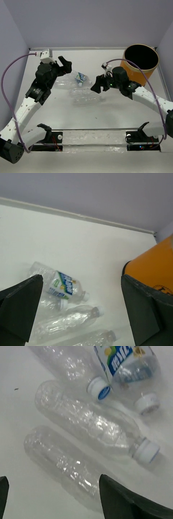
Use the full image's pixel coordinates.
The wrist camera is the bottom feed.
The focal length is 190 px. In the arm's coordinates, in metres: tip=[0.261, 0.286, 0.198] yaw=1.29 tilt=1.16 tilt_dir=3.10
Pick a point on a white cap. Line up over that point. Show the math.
White cap: pixel (146, 451)
Going straight down, the gripper lands at: (108, 488)
Offset right in the image ≈ 0.063 m
Offset up in the image ≈ 0.041 m
Image right, in the arm's axes = (cos(yaw), sin(yaw)) = (cos(1.29), sin(1.29)) = (0.277, 0.961)
Image up, in the arm's axes = (-sin(yaw), cos(yaw)) = (-0.961, 0.277)
Move = offset right × image right + offset up × image up = 0.063 × (0.277, 0.961) + 0.041 × (-0.961, 0.277) = (-0.022, 0.072) m
Target = tip + move = (0.261, 0.286) + (-0.022, 0.072) = (0.239, 0.358) m
Distance to move = √((-0.022)² + 0.072²) = 0.075 m
Lined up already (within 0.02 m)? 0.075 ≥ 0.02, so no
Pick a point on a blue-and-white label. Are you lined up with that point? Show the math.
Blue-and-white label: pixel (125, 359)
Going straight down, the gripper lands at: (108, 488)
Offset right in the image ≈ 0.053 m
Offset up in the image ≈ 0.161 m
Image right, in the arm's axes = (cos(yaw), sin(yaw)) = (cos(1.29), sin(1.29)) = (0.277, 0.961)
Image up, in the arm's axes = (-sin(yaw), cos(yaw)) = (-0.961, 0.277)
Move = offset right × image right + offset up × image up = 0.053 × (0.277, 0.961) + 0.161 × (-0.961, 0.277) = (-0.140, 0.096) m
Target = tip + move = (0.261, 0.286) + (-0.140, 0.096) = (0.121, 0.382) m
Distance to move = √((-0.140)² + 0.096²) = 0.170 m
Lined up (within 0.02 m)? 0.170 ≥ 0.02, so no
